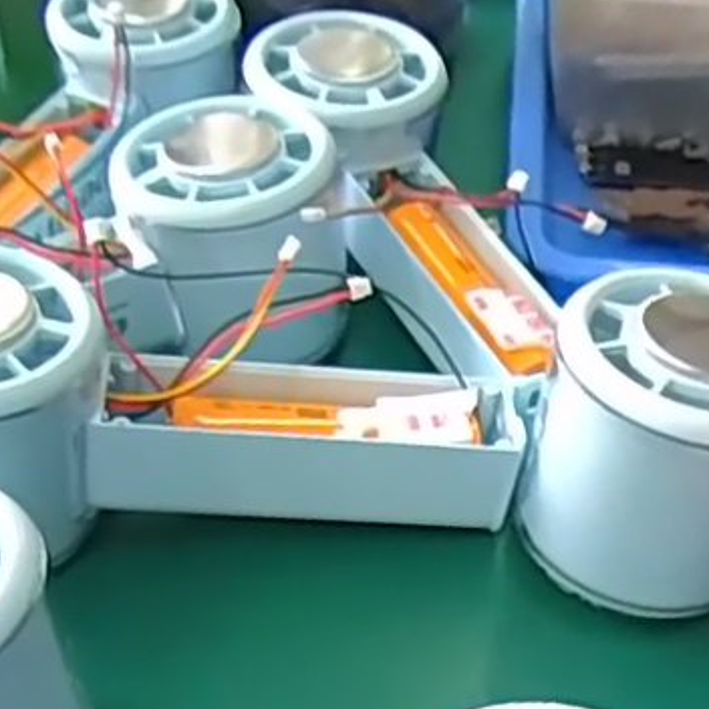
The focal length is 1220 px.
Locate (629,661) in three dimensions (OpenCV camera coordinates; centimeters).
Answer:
(6.0, 6.7, 26.1)

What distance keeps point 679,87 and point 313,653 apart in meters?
0.249

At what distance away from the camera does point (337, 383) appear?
28.7cm

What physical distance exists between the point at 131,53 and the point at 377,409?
0.500 ft

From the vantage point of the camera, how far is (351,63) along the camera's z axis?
0.369 metres

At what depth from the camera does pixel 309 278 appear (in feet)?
1.187

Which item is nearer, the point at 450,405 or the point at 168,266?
the point at 450,405

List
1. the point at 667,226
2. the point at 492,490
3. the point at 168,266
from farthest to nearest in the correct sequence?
1. the point at 667,226
2. the point at 168,266
3. the point at 492,490

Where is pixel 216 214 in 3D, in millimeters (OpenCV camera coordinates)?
(-33, -33, 298)

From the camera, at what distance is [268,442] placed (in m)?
0.268

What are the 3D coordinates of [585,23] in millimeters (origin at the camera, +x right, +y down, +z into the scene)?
(74, -106, 403)

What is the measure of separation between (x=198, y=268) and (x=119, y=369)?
4.6 centimetres

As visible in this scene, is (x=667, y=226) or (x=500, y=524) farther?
(x=667, y=226)

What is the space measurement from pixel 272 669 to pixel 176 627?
0.024 metres

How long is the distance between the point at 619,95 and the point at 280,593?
0.236 meters

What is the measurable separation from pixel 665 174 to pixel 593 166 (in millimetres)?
25

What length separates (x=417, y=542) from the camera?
288 mm

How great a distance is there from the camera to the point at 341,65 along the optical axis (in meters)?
0.369

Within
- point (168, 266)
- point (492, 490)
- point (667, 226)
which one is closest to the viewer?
point (492, 490)

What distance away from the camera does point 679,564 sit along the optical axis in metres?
0.266

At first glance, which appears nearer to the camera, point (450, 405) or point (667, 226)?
point (450, 405)

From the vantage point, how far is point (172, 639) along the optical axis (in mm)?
264

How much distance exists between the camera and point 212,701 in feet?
0.829
